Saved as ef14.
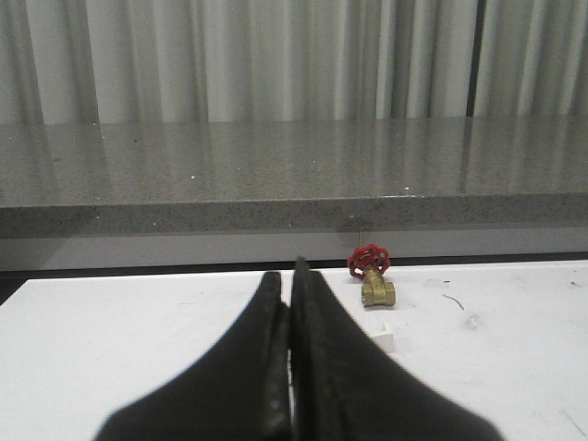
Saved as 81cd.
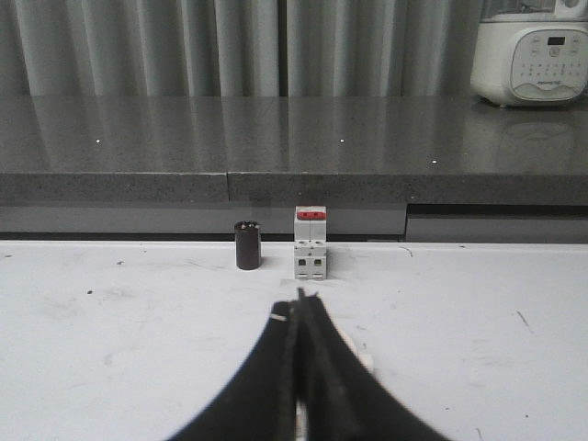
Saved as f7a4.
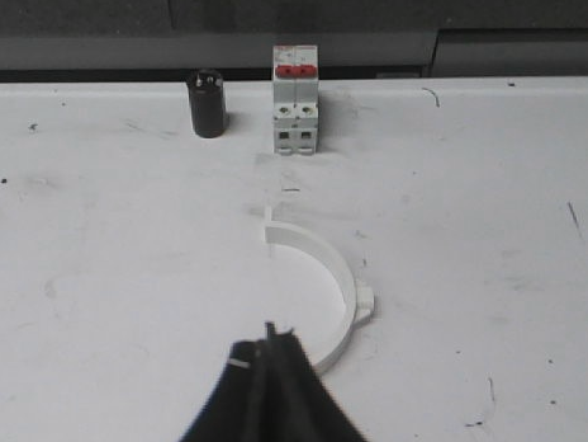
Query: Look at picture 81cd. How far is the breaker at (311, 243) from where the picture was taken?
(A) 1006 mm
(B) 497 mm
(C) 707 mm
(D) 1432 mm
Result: (B) 497 mm
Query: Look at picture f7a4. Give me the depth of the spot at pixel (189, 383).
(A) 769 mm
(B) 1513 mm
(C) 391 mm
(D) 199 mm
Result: (C) 391 mm
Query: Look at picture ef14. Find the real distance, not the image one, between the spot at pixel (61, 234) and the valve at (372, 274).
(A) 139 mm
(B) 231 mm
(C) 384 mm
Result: (C) 384 mm
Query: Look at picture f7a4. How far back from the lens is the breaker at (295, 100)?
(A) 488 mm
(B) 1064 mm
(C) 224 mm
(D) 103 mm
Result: (A) 488 mm
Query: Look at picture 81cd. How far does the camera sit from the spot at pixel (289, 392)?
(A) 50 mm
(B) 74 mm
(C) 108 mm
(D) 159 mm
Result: (B) 74 mm
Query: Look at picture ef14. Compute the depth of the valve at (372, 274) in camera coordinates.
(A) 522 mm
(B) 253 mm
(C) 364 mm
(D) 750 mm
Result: (A) 522 mm
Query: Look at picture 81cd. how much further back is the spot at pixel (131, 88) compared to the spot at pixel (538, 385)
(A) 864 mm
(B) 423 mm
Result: (A) 864 mm
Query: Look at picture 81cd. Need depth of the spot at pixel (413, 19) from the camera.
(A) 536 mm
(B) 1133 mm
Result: (B) 1133 mm
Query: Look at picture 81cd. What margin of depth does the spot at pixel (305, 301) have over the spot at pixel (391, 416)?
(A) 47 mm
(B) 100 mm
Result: (A) 47 mm
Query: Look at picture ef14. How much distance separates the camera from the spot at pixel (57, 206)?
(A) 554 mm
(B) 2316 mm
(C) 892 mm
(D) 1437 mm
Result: (A) 554 mm
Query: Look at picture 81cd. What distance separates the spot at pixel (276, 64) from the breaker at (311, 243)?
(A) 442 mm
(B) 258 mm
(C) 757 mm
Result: (C) 757 mm
